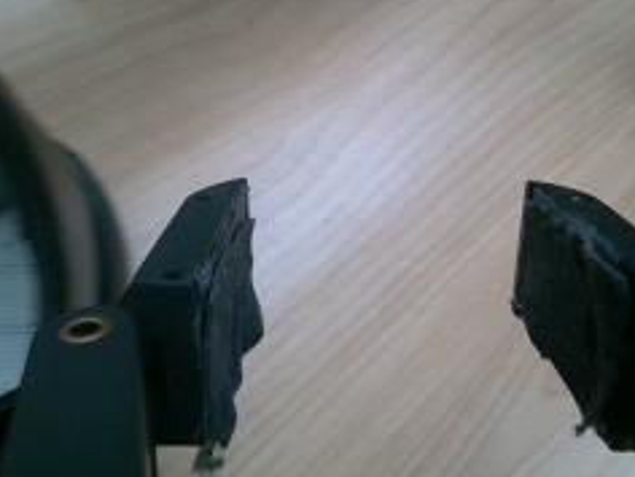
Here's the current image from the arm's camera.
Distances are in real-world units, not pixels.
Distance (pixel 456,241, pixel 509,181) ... 4 centimeters.
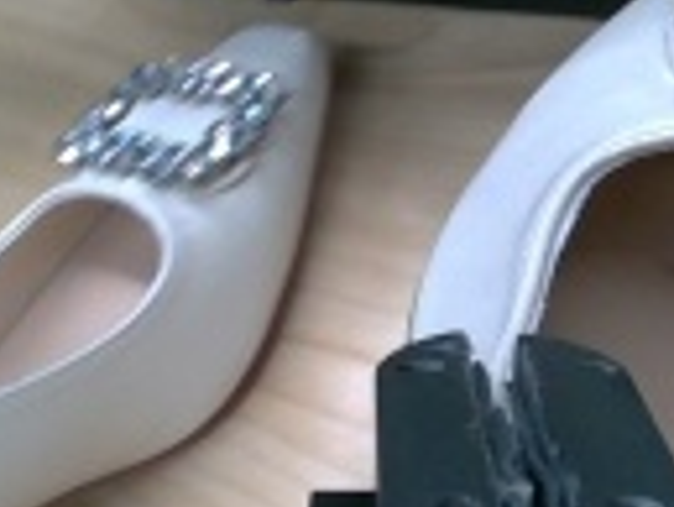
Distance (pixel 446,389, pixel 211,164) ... 17 centimeters.
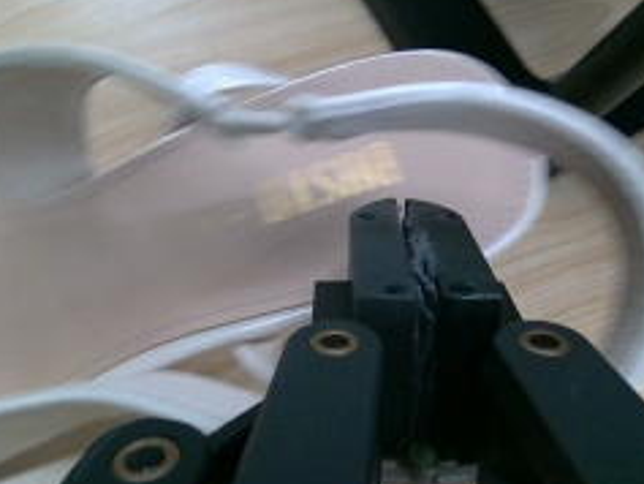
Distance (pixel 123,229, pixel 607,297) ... 16 centimeters.
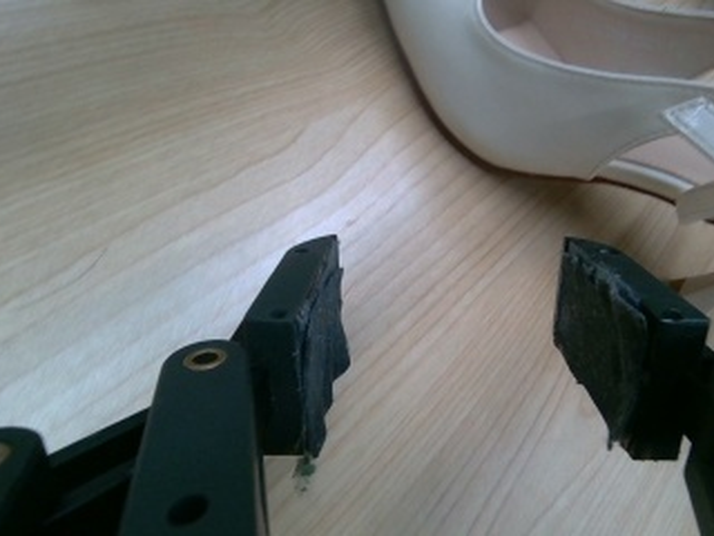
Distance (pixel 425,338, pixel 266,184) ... 7 centimeters.
